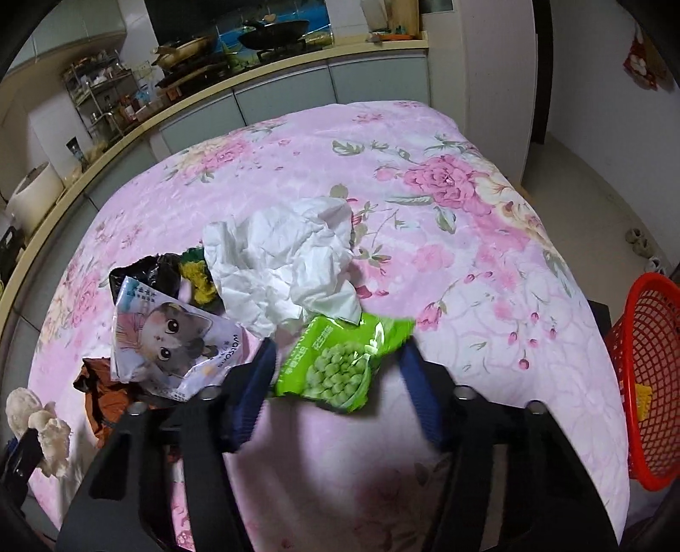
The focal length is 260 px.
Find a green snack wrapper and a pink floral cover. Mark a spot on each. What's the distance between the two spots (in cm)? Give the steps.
Green snack wrapper: at (331, 364), depth ≈ 10.2 cm
Pink floral cover: at (451, 250), depth ≈ 14.2 cm
Offset in the image plane ≈ 8.6 cm
Depth offset = 14.2 − 10.2 = 4.0 cm
Straight-line distance = √(offset in the image plane² + depth offset²) = √(8.6² + 4.0²) = 9.5 cm
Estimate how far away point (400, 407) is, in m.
0.10
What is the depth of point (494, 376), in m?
0.10
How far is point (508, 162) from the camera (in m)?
0.79
